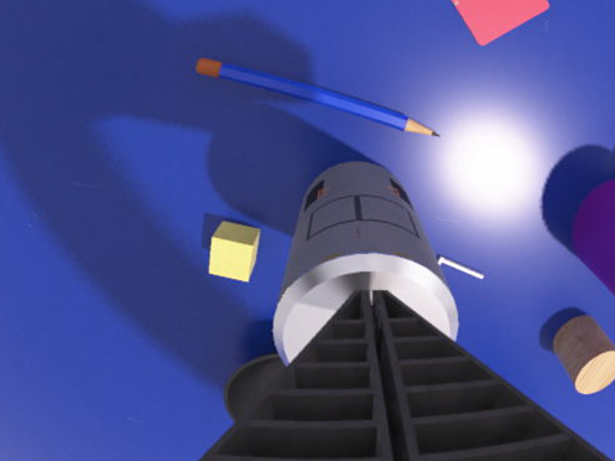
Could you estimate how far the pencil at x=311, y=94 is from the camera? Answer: 21.0 centimeters
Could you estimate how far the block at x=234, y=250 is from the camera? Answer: 23.4 centimeters
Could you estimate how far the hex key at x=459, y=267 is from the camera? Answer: 25.1 centimeters
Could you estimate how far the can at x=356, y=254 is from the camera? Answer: 12.5 centimeters
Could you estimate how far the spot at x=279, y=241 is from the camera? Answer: 25.7 centimeters
